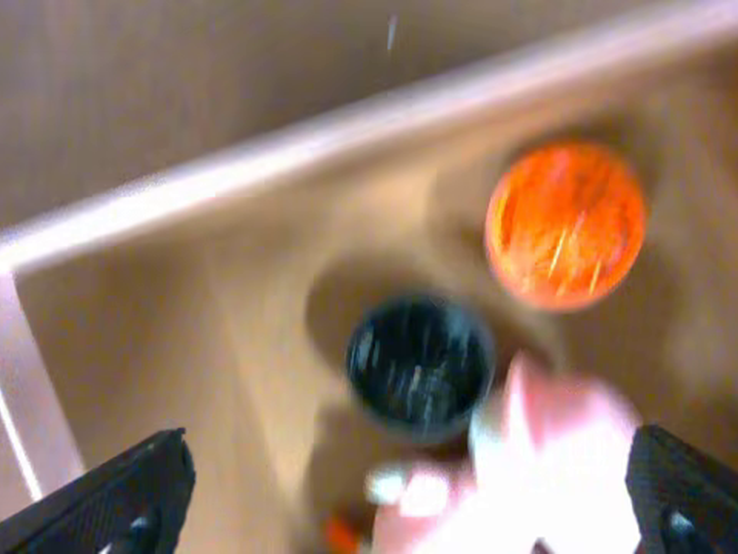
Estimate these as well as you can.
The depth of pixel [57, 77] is 210 mm.
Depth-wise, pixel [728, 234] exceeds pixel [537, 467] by 26 mm.
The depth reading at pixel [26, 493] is 229 mm.
